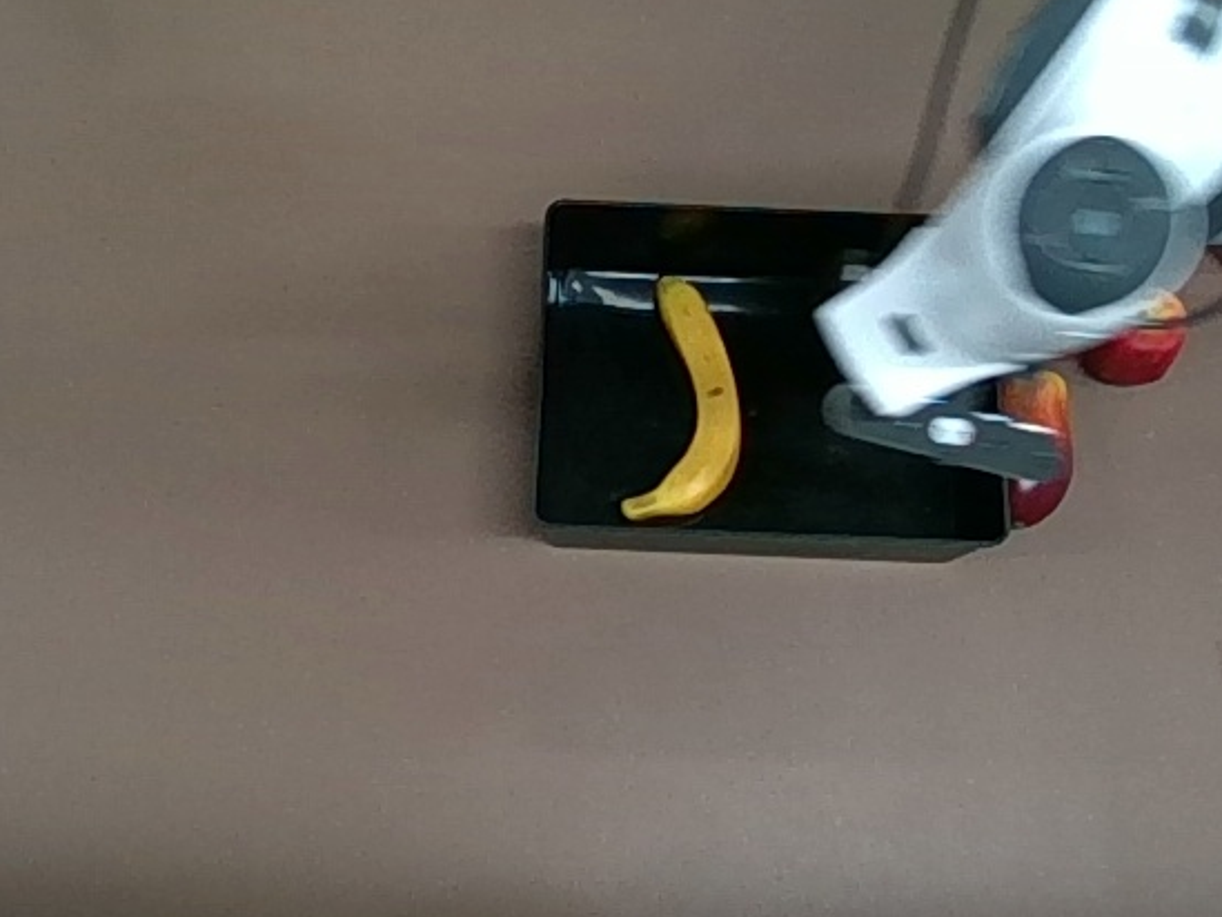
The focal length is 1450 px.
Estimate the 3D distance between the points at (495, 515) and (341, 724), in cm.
18.6
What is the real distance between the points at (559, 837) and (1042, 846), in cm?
33.4
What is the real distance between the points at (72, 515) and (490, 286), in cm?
36.0
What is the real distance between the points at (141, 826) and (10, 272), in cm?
44.0
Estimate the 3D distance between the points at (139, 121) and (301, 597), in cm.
42.0
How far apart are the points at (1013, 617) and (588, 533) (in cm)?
31.4
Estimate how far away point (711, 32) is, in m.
1.211
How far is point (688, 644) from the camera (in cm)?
104.9
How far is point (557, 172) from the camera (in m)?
1.170
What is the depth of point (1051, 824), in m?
1.008
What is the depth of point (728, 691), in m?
1.037
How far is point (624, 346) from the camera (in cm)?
112.0
